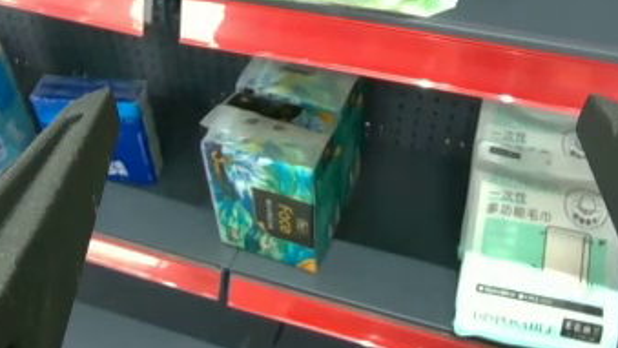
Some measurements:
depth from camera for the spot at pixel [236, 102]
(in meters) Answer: 0.666 meters
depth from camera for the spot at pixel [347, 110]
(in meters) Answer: 0.688 meters
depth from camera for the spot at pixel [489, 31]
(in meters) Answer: 0.417 meters
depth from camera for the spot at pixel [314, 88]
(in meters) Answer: 0.687 meters
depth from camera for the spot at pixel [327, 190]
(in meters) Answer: 0.681 meters
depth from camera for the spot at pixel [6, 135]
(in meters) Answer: 0.819 meters
